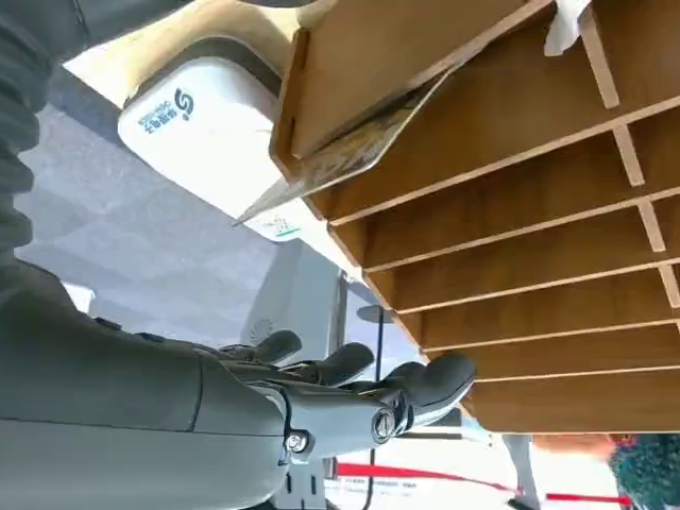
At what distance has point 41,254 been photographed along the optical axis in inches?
90.94

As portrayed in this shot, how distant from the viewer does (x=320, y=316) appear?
4.828 ft

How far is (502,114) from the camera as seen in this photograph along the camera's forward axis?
145 mm

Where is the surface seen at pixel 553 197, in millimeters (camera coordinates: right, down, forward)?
(69, -19, 148)

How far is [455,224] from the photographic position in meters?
0.169

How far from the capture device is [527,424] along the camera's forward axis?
0.214m

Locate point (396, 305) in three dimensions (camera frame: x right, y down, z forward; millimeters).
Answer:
(25, 22, 200)

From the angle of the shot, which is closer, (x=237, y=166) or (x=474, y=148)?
(x=474, y=148)

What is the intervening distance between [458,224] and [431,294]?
0.119 feet

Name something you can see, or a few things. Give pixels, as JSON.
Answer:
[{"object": "card", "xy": [345, 159]}]

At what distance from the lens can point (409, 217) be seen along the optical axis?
0.186 m

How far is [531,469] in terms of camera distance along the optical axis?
10.315ft

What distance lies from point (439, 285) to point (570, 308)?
5.0cm

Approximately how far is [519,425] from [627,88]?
0.158 metres

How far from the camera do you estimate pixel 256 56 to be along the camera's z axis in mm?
202

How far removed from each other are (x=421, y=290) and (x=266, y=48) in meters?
0.126
